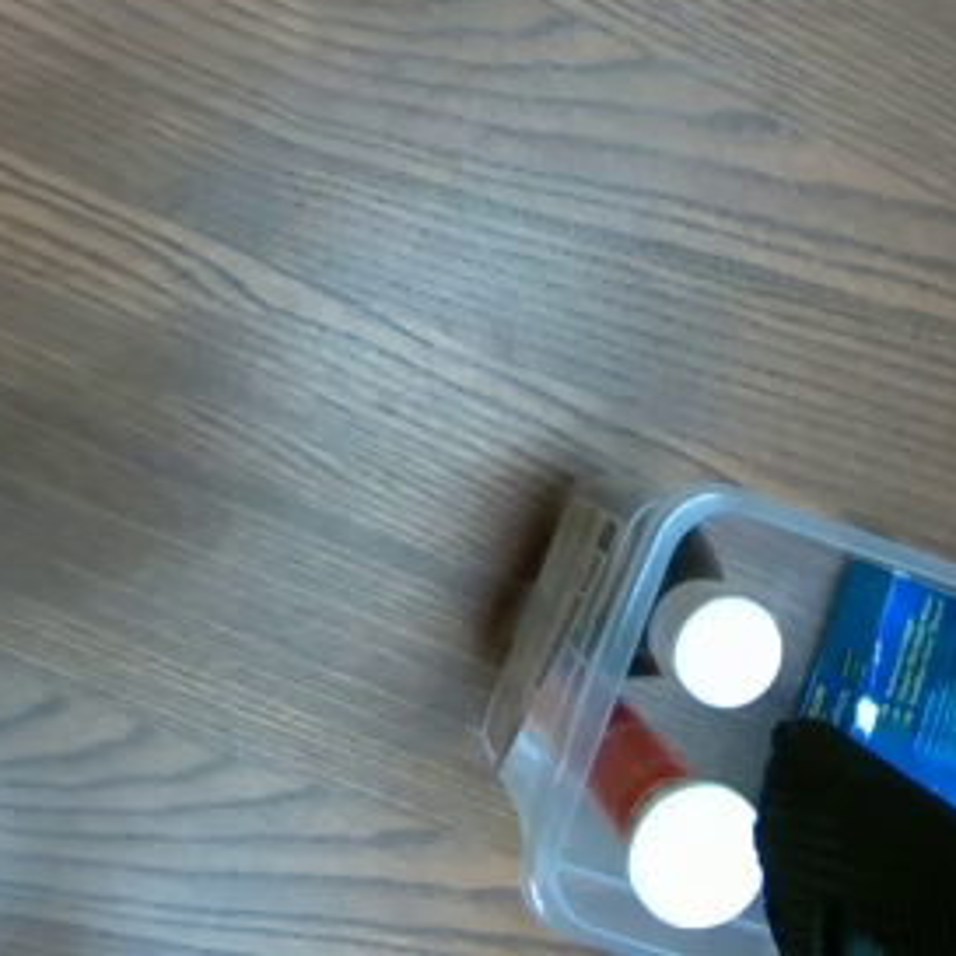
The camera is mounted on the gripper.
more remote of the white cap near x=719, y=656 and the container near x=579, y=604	container
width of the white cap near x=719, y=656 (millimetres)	33
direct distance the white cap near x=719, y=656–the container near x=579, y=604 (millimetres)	55
